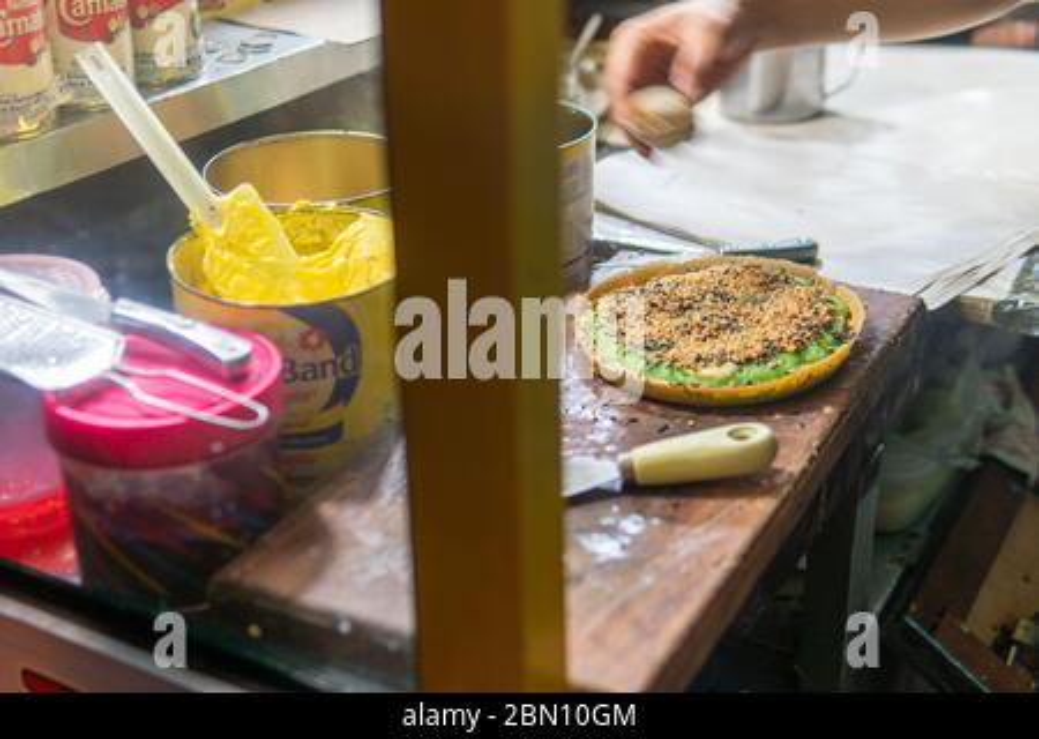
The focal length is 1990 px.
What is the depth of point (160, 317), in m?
1.189
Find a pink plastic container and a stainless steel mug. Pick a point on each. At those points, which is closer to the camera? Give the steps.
Pink plastic container: at (167, 472), depth: about 111.8 cm
Stainless steel mug: at (776, 86), depth: about 197.8 cm
Comparison: 111.8 < 197.8
Answer: pink plastic container
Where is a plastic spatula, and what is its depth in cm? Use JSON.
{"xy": [158, 142], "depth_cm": 132.0}
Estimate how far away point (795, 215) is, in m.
1.718
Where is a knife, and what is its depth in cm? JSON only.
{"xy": [689, 243], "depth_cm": 161.1}
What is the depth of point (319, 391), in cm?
119.5
